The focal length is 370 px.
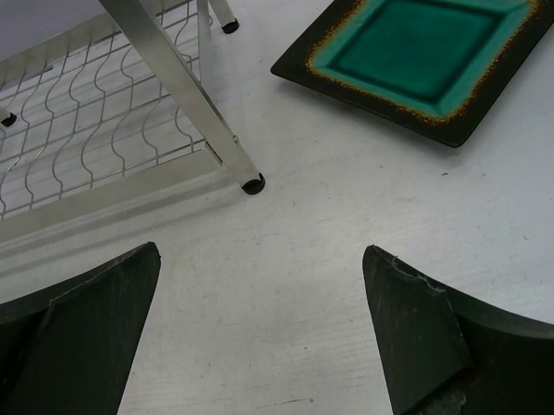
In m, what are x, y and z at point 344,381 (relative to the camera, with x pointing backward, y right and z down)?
(-0.248, 0.046, 0.121)

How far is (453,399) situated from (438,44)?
1.164ft

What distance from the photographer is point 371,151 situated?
32.9cm

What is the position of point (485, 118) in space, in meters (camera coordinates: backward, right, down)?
(-0.307, 0.176, -0.075)

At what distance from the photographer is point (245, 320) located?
0.958 feet

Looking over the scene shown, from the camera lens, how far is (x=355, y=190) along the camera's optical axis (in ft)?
1.03

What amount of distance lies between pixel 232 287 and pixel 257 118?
0.18 meters

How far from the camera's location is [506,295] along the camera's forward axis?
242mm

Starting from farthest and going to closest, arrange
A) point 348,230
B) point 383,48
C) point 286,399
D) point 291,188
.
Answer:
point 383,48, point 291,188, point 348,230, point 286,399

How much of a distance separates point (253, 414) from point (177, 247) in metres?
0.16

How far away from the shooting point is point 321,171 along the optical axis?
33.5 centimetres

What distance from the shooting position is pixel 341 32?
0.39 m

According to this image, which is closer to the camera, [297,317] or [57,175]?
[297,317]

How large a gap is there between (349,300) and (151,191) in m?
0.19

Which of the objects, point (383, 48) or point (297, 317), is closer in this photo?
point (297, 317)

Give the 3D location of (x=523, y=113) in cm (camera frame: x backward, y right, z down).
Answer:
(-29.8, 20.3, -7.8)

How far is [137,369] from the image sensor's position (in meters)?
0.30

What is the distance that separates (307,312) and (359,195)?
4.21 inches

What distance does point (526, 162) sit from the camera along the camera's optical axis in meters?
0.28

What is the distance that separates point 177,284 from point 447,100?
0.935 feet

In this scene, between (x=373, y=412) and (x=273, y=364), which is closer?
(x=373, y=412)

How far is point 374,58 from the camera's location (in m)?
0.36

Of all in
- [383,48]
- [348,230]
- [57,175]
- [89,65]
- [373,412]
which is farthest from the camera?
[89,65]
